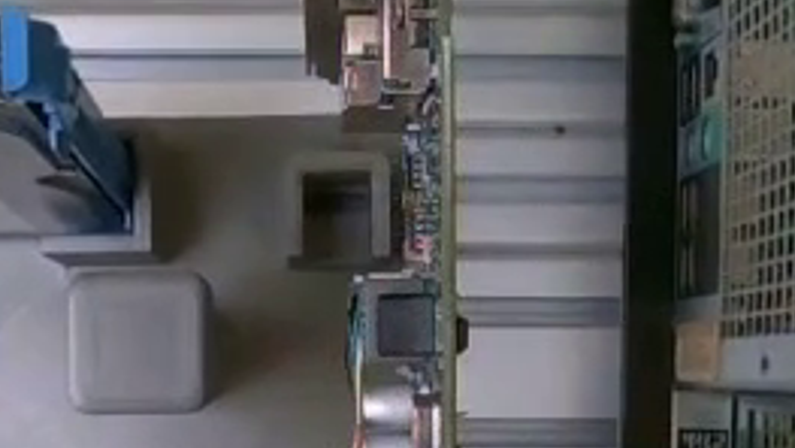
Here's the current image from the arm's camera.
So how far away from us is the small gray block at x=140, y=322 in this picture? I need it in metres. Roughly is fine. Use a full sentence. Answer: The camera sees the small gray block at x=140, y=322 at a depth of 0.24 metres.
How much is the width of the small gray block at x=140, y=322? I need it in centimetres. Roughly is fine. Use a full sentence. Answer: The small gray block at x=140, y=322 measures 3 centimetres across.
